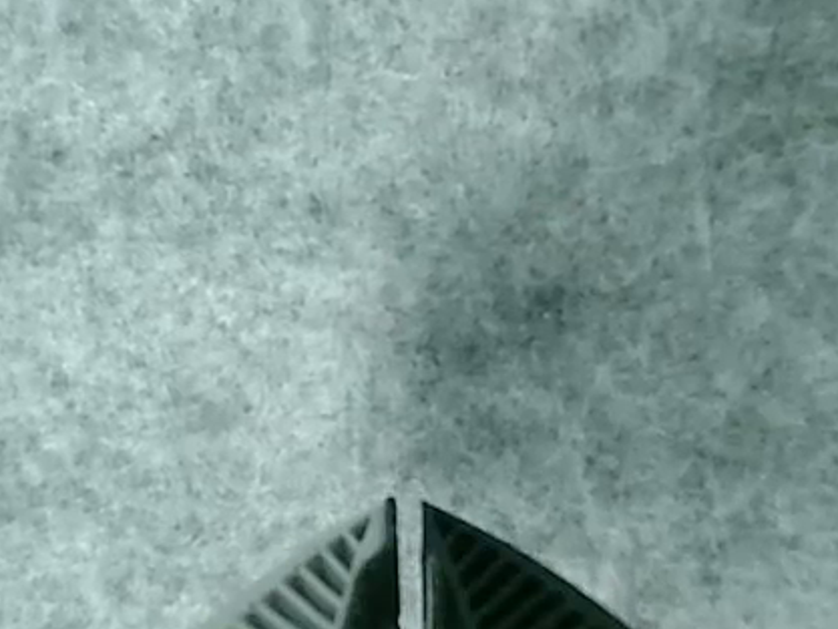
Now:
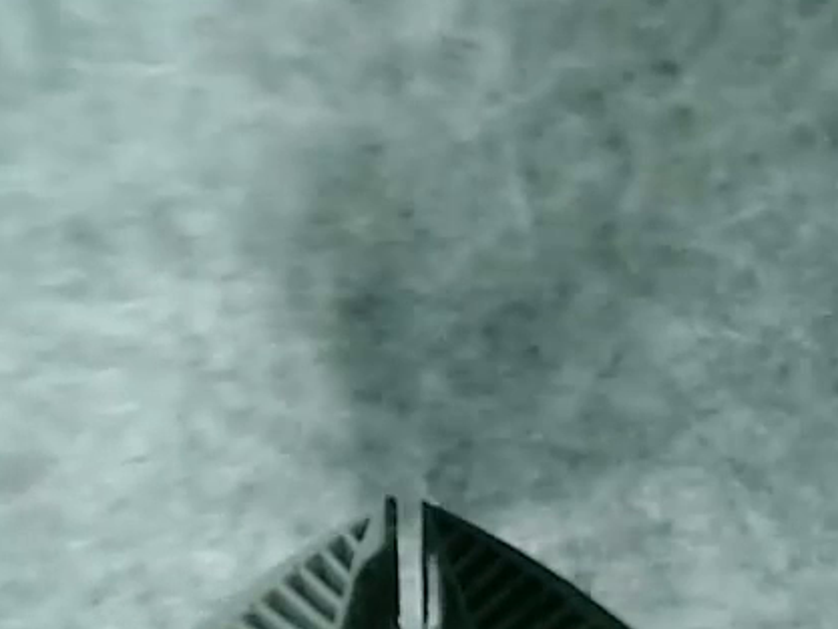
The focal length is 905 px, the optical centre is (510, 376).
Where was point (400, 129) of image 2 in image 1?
[605, 153]
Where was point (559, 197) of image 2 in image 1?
[733, 225]
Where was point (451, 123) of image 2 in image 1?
[649, 152]
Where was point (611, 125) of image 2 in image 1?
[787, 167]
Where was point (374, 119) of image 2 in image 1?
[584, 143]
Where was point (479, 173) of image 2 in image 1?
[666, 197]
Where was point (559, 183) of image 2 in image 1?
[735, 213]
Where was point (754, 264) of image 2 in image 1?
out of view
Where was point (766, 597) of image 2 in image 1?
out of view
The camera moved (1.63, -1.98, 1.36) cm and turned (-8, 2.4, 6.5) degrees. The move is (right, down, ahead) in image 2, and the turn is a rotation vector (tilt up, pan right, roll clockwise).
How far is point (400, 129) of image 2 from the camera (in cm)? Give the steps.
Match in image 1: (605, 153)
Lens distortion: small
Without the rotation = (605, 153) rotated by (8, -2.4, -6.5) degrees = (536, 7)
Shift in x = 536 - 400 = 136 px
Pixels from centre = 536 - 510 = 26 px
Depth = (focal length * move right - pixels from centre * move ahead) / shift = (905 * 1.63 - 26 * 1.36) / 136 = (1475.15 - 35.36) / 136 = 1439.79 / 136 = 10.6 cm
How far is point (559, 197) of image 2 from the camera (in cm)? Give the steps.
Match in image 1: (733, 225)
Lens distortion: small
Without the rotation = (733, 225) rotated by (8, -2.4, -6.5) degrees = (674, 70)
Shift in y = 70 - 197 = -127 px
Pixels from centre = 70 - 376 = -306 px
Depth = (focal length * move down - pixels from centre * move ahead) / shift = (905 * (-1.98) - (-306) * 1.36) / (-127) = (-1791.9 - (-416.16)) / (-127) = -1375.74 / (-127) = 10.8 cm
